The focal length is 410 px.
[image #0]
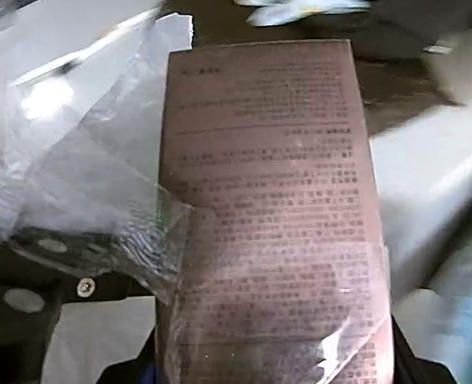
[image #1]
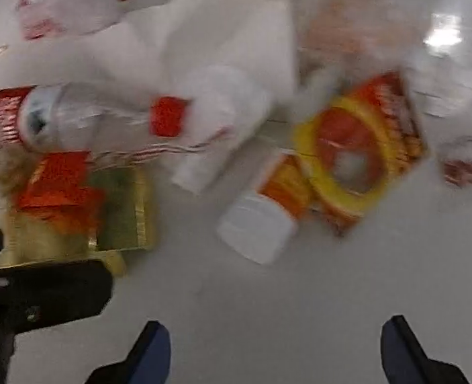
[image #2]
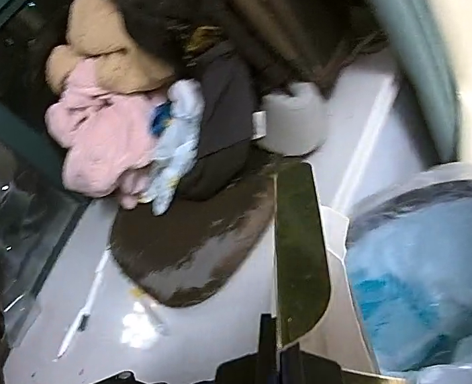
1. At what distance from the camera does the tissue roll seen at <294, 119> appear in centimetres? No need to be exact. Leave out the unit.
48
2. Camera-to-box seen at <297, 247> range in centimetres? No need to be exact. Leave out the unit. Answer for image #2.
12
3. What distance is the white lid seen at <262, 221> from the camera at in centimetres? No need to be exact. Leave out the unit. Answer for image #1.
25
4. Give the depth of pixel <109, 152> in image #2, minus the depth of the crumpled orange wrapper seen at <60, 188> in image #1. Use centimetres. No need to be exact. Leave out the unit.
36
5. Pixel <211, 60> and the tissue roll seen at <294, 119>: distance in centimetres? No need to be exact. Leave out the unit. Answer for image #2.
12
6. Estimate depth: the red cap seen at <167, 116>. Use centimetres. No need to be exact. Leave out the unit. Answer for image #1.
30
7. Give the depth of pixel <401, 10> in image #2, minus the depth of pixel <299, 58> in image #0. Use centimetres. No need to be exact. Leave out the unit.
32
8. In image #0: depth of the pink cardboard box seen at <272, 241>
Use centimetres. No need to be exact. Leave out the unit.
10
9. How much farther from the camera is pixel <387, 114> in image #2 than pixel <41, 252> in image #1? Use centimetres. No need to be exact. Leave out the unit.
27
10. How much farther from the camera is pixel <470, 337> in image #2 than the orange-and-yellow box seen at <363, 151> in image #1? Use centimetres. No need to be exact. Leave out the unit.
7
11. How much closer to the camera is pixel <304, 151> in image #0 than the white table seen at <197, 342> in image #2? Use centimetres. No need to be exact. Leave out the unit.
36
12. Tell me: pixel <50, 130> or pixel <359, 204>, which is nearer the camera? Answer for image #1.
pixel <359, 204>
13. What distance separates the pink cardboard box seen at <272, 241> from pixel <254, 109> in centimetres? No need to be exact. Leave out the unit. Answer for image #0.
4
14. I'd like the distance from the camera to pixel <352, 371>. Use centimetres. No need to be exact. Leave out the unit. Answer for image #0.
8
